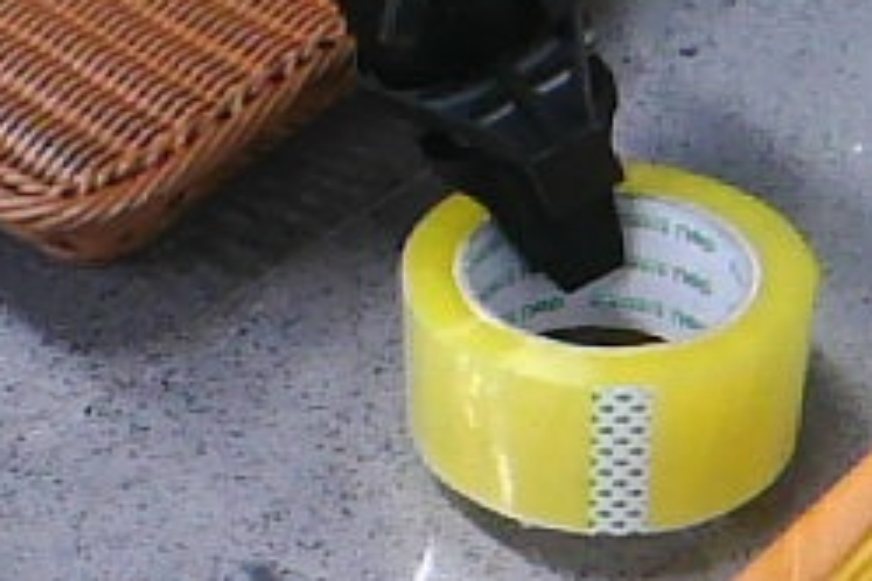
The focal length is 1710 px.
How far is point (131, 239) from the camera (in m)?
0.533
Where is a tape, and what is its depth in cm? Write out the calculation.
Pixel: (632, 400)
Edges: (406, 358), (805, 342)
Apparent span = √((805 - 406)² + (358 - 342)²) = 399 px
Real span ≈ 10.2 cm
Depth = focal length · real span / apparent span = 1710 · 10.2 / 399 = 43.7 cm
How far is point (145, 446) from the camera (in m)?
0.491
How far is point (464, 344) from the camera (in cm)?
43.6
